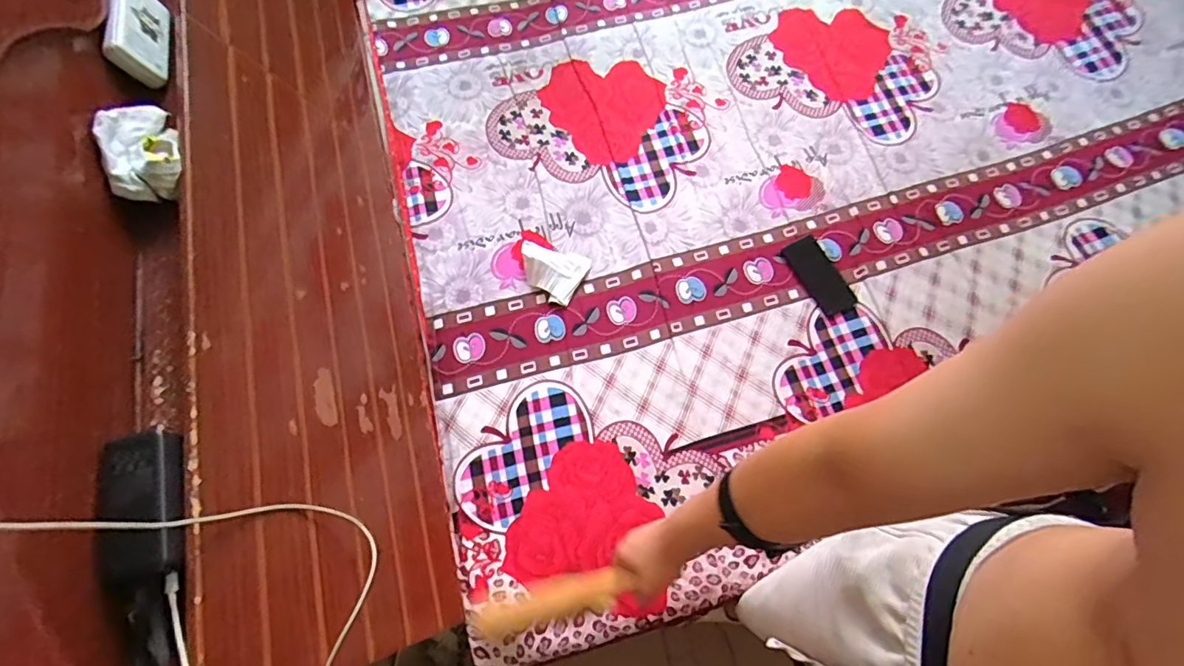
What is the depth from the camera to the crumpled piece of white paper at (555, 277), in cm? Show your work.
Edges: (521, 245), (590, 268)
Real size across the line of sight ≈ 14.3 cm
Size in pixels = √((590 - 521)² + (268 - 245)²) = 73 px
Focal length ≈ 520 px
Depth = focal length · real size / size in pixels = 520 · 14.3 / 73 = 101.9 cm
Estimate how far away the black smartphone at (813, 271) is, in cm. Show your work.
Edges: (794, 242), (845, 314)
Real size across the line of sight ≈ 17.8 cm
Size in pixels = √((845 - 794)² + (314 - 242)²) = 88 px
Depth = focal length · real size / size in pixels = 520 · 17.8 / 88 = 105.2 cm
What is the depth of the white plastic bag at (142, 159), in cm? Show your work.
Edges: (136, 105), (136, 201)
Real size across the line of sight ≈ 11.2 cm
Size in pixels = 201 - 105 = 96 px
Depth = focal length · real size / size in pixels = 520 · 11.2 / 96 = 60.7 cm
